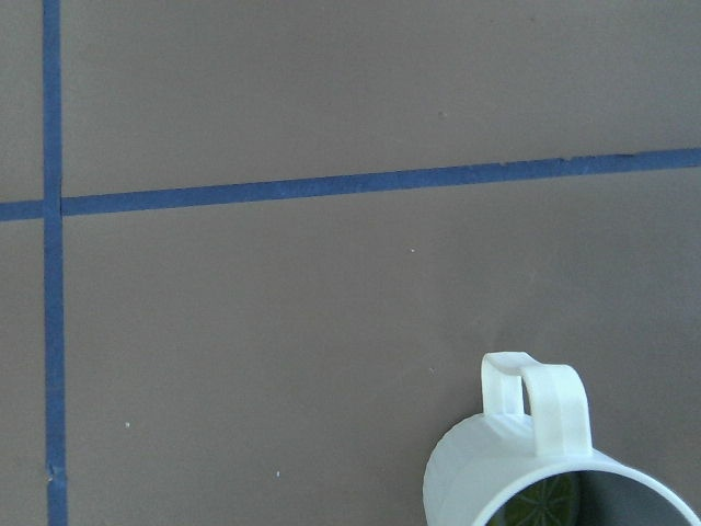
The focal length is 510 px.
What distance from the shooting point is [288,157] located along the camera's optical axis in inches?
10.46

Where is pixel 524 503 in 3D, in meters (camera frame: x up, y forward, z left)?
(-0.110, 0.235, -0.080)

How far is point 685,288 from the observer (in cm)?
25.4

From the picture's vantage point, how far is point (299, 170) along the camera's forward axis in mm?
265

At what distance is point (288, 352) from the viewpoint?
257 mm

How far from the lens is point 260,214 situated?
0.864ft

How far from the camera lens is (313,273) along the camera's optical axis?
260 millimetres

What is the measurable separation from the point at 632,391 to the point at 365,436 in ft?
0.437

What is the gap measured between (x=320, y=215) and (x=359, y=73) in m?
0.078

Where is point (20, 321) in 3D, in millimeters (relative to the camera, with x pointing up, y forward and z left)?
(-29, 262, 171)

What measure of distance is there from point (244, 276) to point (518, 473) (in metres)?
0.156

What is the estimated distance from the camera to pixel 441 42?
269mm

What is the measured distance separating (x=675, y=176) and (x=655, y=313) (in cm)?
7.1

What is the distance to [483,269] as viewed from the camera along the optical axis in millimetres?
258

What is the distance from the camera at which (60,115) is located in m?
0.271

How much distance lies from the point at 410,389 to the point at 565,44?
0.646 ft

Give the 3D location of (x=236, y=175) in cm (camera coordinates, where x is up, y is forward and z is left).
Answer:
(4.7, 26.6, 6.0)

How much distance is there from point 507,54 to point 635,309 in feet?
0.481
